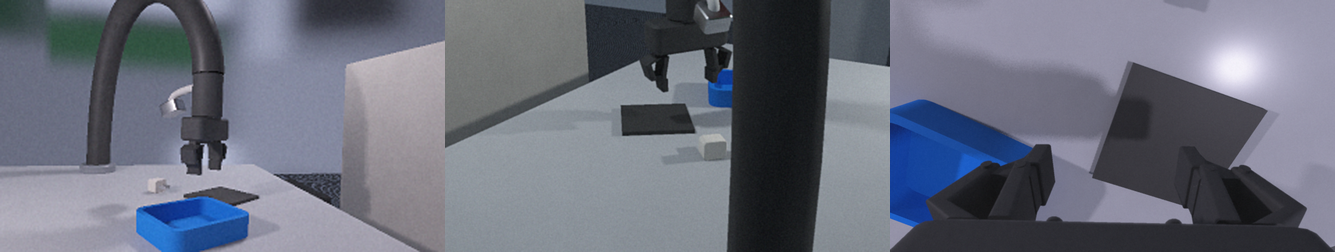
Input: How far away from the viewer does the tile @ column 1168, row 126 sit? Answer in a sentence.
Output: From the viewpoint of this photo, the tile @ column 1168, row 126 is 160 mm away.
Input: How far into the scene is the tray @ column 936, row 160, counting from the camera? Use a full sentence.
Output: The distance from the camera to the tray @ column 936, row 160 comes out to 191 mm.
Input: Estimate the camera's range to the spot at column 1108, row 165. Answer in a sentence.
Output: Seen from the camera, the spot at column 1108, row 165 lies at a depth of 178 mm.
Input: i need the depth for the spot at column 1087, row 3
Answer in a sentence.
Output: The camera is separated from the spot at column 1087, row 3 by 136 mm.
